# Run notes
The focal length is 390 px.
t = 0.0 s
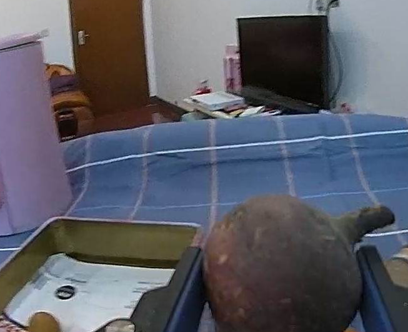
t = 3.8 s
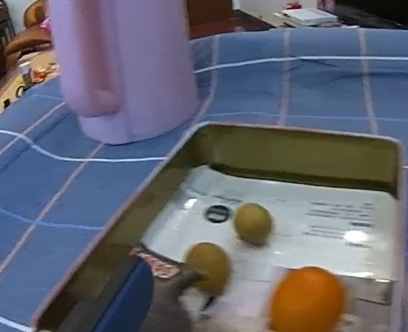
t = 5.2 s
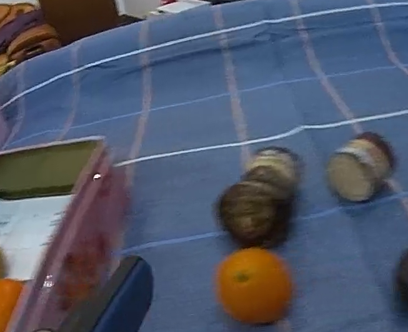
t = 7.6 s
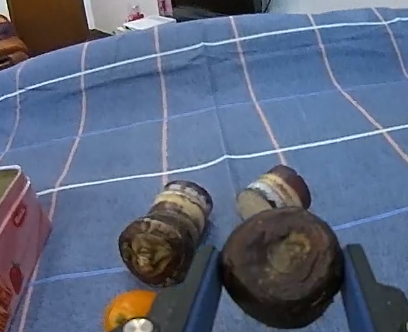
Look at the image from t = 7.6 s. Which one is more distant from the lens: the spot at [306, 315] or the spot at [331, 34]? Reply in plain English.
Of the spot at [306, 315] and the spot at [331, 34], the one with the larger depth is the spot at [331, 34].
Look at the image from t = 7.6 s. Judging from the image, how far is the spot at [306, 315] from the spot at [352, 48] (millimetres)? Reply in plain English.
A string stretched from the spot at [306, 315] to the spot at [352, 48] would measure 361 millimetres.
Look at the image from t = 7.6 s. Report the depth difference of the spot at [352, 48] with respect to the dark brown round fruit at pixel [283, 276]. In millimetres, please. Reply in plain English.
The spot at [352, 48] is more remote from the camera than the dark brown round fruit at pixel [283, 276] by 283 millimetres.
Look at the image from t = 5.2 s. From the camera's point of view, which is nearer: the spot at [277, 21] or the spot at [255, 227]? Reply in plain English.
For the spot at [277, 21] versus the spot at [255, 227], closer to the camera is the spot at [255, 227].
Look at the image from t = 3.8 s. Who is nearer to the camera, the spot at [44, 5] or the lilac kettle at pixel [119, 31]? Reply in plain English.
Between the lilac kettle at pixel [119, 31] and the spot at [44, 5], the nearer to the camera turns out to be the lilac kettle at pixel [119, 31].
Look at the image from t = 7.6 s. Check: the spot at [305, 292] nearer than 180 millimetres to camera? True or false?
True.
